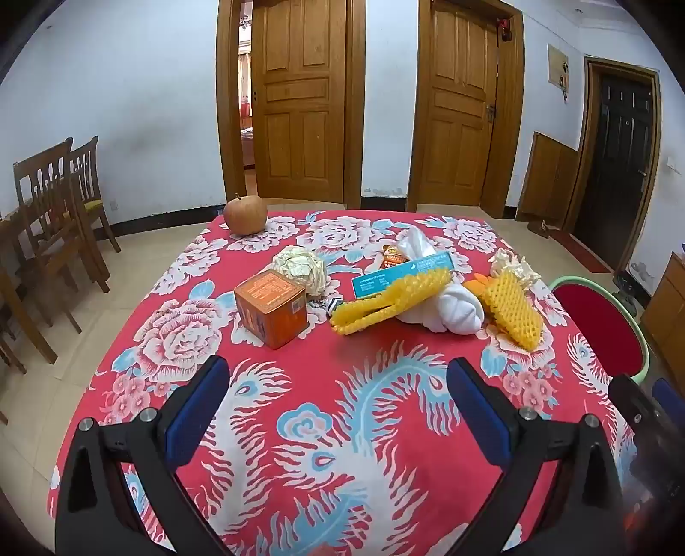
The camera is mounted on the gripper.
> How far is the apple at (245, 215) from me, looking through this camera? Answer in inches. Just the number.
14.6
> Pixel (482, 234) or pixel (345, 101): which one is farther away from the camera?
pixel (345, 101)
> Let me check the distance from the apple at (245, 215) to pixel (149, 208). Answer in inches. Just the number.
76.6
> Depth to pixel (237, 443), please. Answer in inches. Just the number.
5.8
